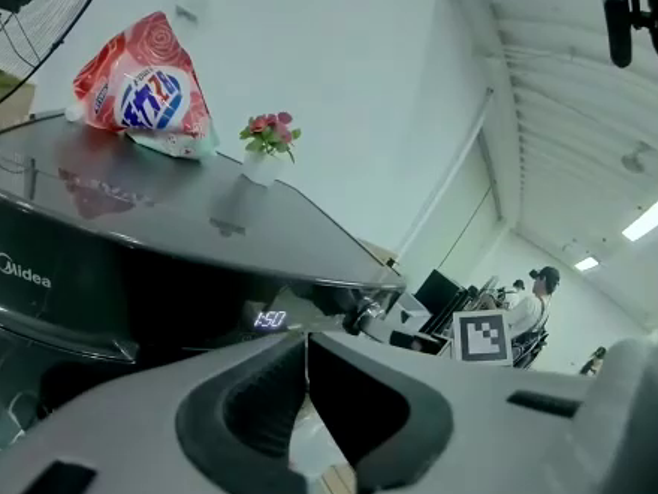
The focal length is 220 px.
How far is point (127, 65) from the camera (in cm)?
23.1
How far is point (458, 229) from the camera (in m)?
2.94
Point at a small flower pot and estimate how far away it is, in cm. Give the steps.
Pixel: (262, 168)
Opposite edges: (243, 162), (279, 174)
Span in the image = √((279 - 243)² + (174 - 162)²) = 38 px
True span ≈ 8.0 cm
Depth = focal length · true span / span in the image = 220 · 8.0 / 38 = 46.3 cm
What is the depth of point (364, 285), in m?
0.28
